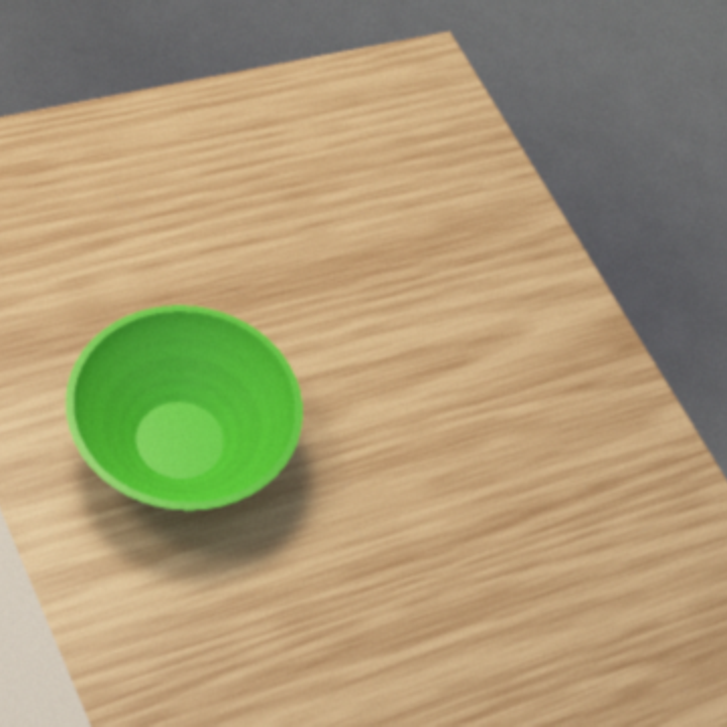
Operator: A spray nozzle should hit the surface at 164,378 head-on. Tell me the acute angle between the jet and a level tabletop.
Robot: approx. 45 degrees
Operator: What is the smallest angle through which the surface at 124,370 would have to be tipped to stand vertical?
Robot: approx. 42 degrees
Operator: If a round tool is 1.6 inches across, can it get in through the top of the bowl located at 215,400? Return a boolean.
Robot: true
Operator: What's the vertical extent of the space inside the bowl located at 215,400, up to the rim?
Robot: approx. 1.1 inches
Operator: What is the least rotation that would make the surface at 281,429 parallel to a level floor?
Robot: approx. 55 degrees
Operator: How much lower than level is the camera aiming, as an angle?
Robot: approx. 55 degrees
